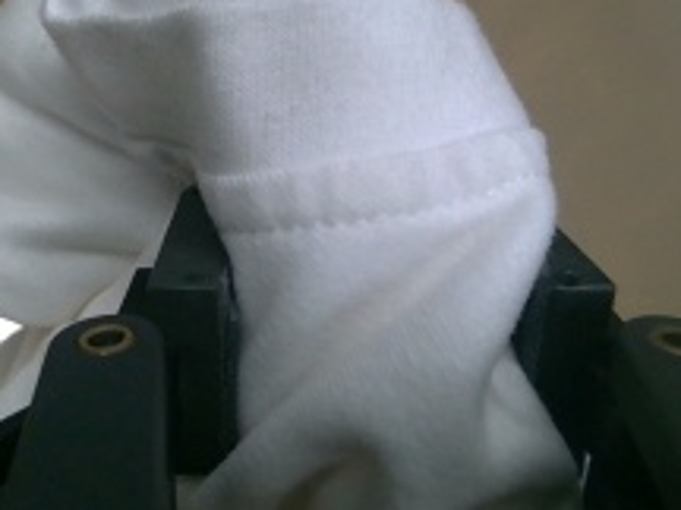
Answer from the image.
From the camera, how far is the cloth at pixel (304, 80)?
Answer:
I'd say 73mm.
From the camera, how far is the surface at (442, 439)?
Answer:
I'd say 68mm.
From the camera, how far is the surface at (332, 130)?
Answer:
I'd say 73mm.
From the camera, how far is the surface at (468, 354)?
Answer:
I'd say 70mm.
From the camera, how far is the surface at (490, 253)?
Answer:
I'd say 74mm.
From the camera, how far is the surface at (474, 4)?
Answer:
I'd say 194mm.
